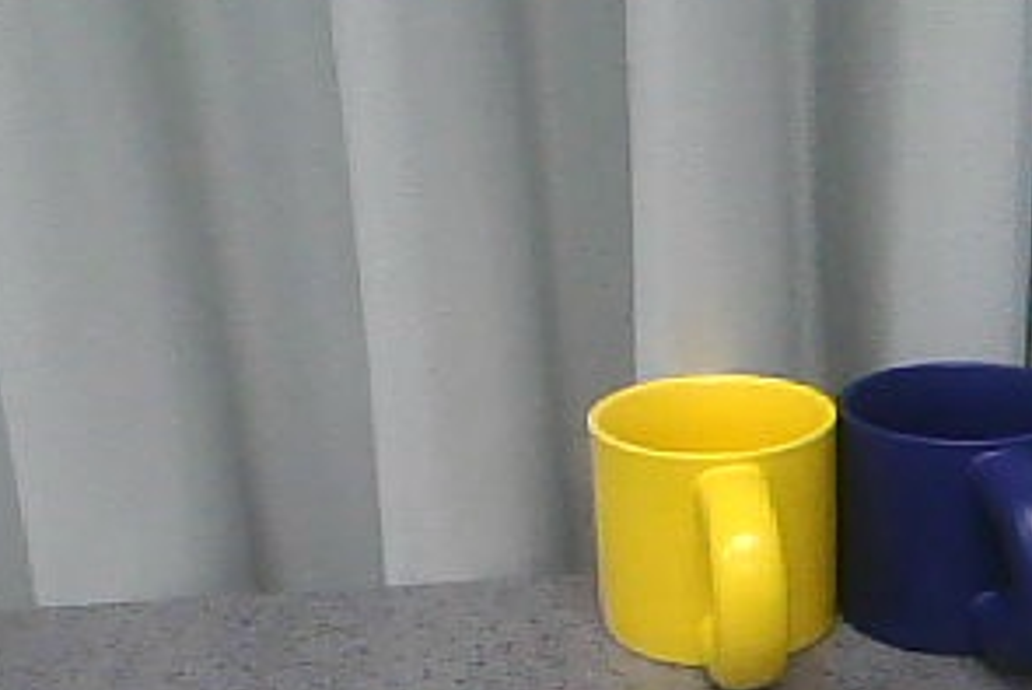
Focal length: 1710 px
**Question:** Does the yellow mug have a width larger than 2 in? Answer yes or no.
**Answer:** yes

